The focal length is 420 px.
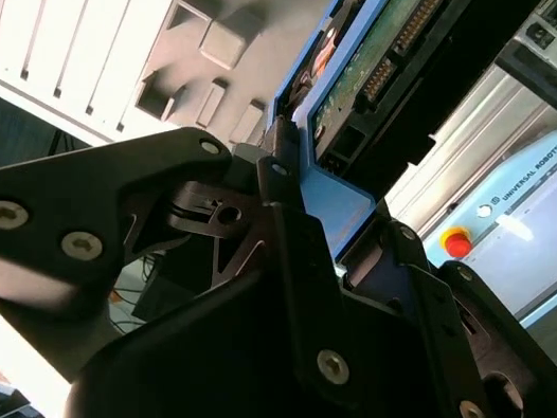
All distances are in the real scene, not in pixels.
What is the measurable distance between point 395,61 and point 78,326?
0.102 meters

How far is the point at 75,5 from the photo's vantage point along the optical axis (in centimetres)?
44.0

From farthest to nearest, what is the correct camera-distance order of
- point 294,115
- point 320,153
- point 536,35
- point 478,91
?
point 478,91
point 536,35
point 294,115
point 320,153

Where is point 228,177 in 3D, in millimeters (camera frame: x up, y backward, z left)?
(9, -114, 14)

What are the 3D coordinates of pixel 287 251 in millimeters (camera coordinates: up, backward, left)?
(-9, -86, -2)

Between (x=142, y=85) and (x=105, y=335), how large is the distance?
40.9 centimetres

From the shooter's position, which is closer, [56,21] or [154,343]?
[154,343]

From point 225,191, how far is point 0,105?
159.0cm

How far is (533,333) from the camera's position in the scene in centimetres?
175.5

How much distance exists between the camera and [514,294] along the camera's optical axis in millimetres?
557

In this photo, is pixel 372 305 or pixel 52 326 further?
pixel 372 305

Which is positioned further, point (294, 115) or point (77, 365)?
point (294, 115)

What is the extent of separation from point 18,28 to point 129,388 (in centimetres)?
52.9

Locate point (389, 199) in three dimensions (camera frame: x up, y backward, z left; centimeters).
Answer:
(1.2, -53.1, -14.1)

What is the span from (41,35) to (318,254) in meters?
0.500

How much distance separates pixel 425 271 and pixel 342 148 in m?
0.044

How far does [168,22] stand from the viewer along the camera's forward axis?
397 mm

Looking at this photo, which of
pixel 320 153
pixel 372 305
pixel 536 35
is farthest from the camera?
pixel 536 35

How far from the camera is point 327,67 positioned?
0.534 ft

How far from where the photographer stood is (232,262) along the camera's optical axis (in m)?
0.108

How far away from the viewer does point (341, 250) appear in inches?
5.61

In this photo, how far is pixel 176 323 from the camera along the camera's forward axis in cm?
7.0

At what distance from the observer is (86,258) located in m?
0.070
